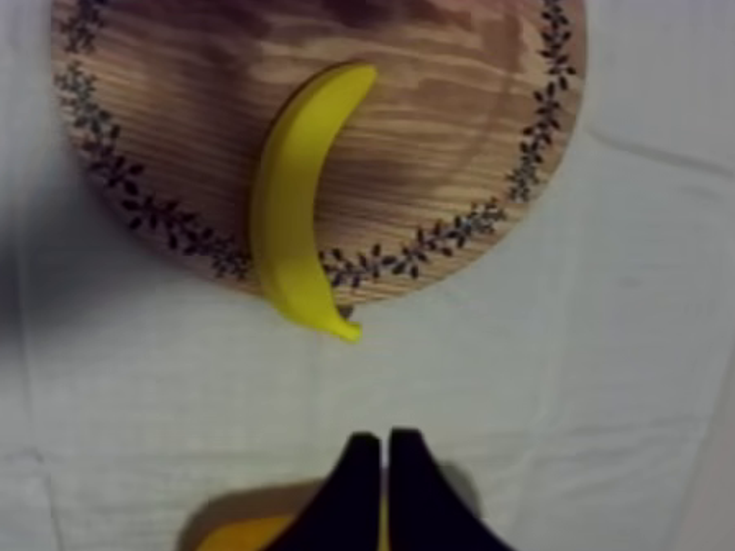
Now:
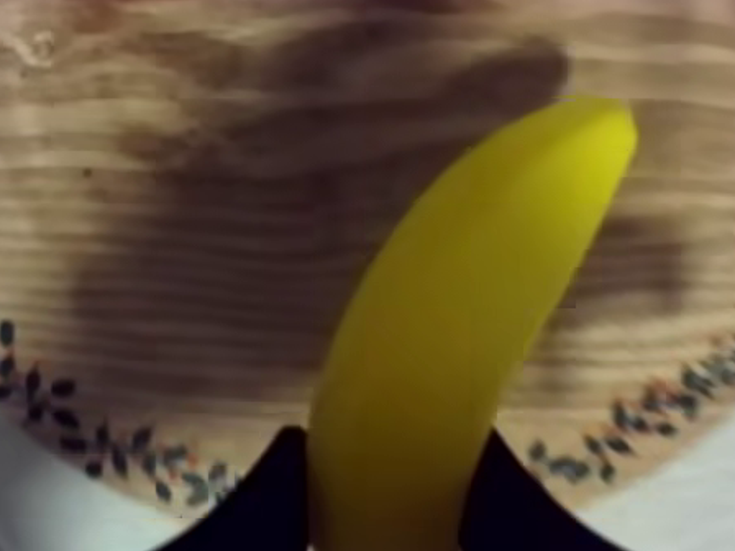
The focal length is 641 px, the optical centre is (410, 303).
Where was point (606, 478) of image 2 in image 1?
[413, 274]
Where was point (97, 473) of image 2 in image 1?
[137, 224]
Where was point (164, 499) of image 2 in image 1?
[172, 246]
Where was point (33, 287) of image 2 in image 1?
[139, 110]
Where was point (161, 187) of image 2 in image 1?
[219, 77]
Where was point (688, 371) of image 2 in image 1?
[458, 219]
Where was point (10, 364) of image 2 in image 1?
[110, 150]
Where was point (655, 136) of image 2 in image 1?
[437, 96]
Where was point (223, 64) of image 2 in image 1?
[261, 29]
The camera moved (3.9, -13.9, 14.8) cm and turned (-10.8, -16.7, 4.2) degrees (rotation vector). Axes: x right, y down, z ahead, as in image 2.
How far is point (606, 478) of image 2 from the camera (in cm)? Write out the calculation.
In image 1: (413, 274)
Lens distortion: too large to triangulate
Estimated depth ≈ 18.8 cm
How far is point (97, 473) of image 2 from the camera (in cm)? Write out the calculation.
In image 1: (137, 224)
Lens distortion: too large to triangulate
Estimated depth ≈ 16.6 cm
